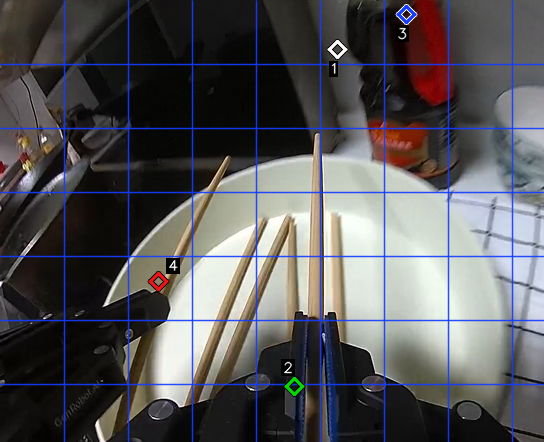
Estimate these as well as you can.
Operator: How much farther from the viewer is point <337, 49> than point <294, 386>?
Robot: 26.6 cm
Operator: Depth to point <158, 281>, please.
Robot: 28.2 cm
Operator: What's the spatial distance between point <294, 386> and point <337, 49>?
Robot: 38.2 cm
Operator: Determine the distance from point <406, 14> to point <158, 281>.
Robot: 32.4 cm
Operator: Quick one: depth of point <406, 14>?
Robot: 18.7 cm
